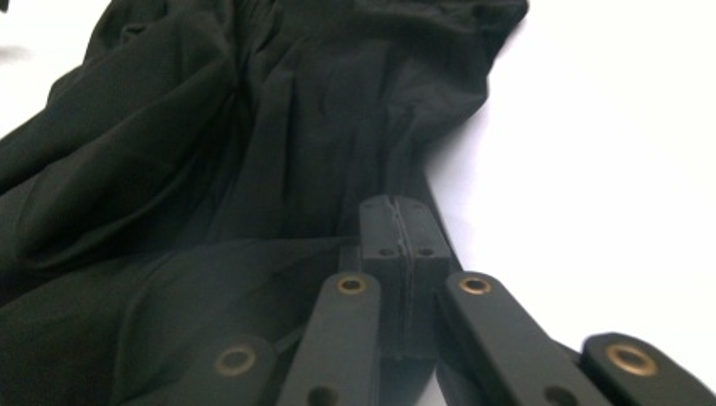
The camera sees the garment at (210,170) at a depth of 0.158 meters.
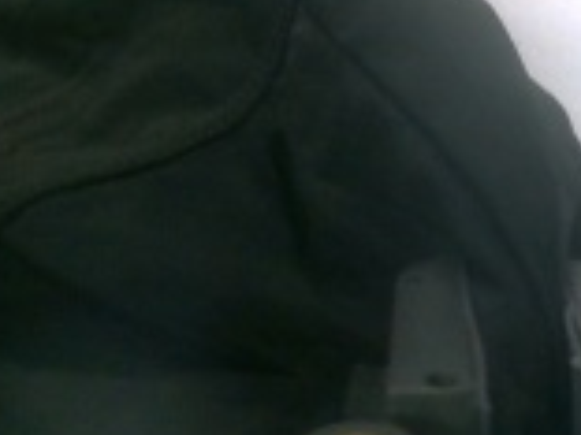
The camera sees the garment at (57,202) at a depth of 0.157 meters.
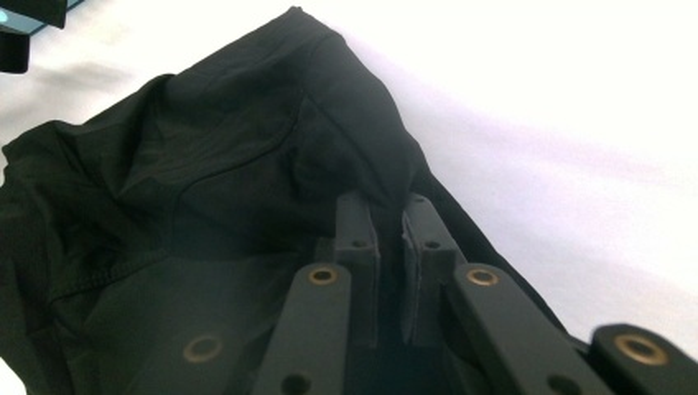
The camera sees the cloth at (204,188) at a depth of 0.160 meters.
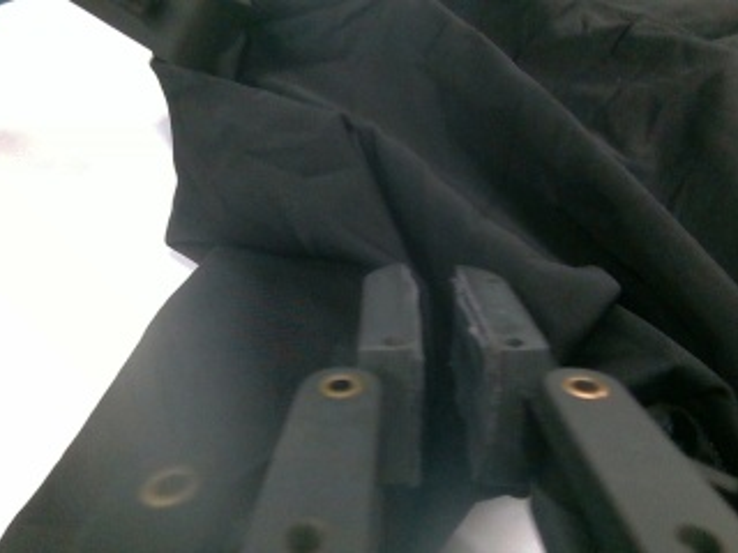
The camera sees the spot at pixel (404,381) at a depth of 0.077 meters.
